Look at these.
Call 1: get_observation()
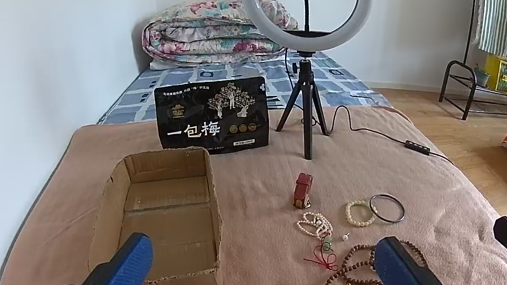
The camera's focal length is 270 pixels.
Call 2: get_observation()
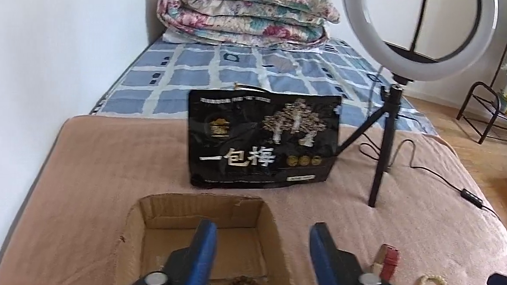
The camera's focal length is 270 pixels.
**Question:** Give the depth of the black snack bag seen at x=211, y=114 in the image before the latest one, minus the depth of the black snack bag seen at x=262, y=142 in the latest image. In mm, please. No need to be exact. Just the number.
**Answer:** 150

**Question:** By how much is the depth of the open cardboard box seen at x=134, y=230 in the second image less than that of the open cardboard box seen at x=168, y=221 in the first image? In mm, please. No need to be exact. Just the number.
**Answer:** 118

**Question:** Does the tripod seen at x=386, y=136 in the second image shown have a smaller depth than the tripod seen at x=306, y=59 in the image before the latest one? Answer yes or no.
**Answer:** yes

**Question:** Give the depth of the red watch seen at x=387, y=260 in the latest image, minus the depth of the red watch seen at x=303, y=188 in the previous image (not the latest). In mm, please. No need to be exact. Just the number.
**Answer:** -125

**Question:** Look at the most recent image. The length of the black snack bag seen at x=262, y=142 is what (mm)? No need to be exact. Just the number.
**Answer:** 232

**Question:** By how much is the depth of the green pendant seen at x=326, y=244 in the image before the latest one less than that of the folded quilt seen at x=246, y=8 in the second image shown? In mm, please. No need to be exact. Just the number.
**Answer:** 567

